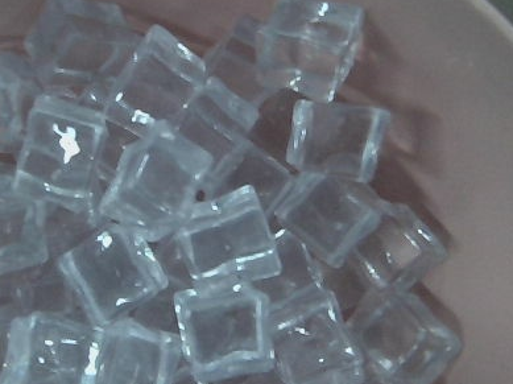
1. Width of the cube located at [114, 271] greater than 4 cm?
No.
